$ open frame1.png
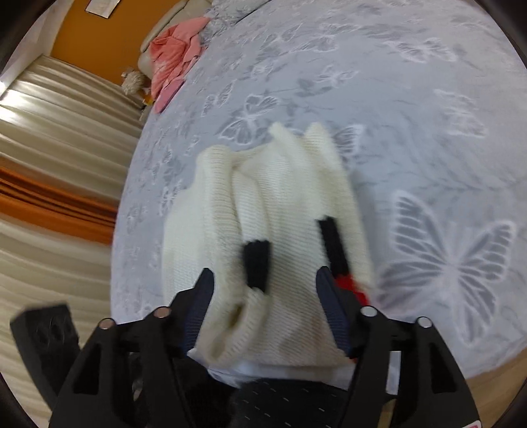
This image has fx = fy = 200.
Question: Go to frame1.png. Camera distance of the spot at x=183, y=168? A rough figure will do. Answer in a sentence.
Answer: It's about 18 inches away.

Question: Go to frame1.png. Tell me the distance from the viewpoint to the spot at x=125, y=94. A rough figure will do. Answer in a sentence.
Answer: It's about 63 inches away.

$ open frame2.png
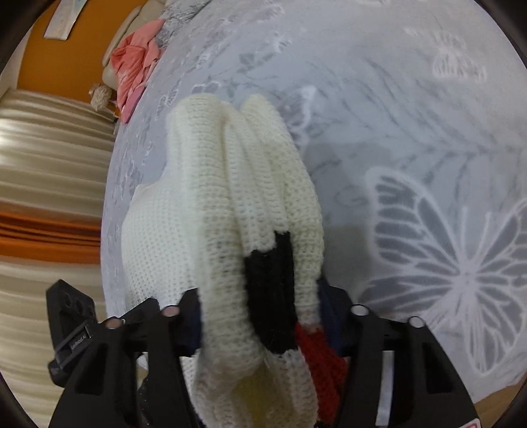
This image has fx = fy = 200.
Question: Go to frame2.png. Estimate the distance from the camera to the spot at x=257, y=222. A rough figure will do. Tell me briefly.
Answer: 4 inches from the camera.

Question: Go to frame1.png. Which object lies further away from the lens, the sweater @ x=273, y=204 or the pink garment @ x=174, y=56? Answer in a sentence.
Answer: I think the pink garment.

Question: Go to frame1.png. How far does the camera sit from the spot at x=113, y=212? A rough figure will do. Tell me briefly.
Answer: Around 52 inches.

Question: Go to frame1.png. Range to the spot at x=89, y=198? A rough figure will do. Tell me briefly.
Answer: Approximately 46 inches.

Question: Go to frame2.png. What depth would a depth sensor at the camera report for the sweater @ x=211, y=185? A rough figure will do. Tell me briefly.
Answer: Maybe 4 inches.

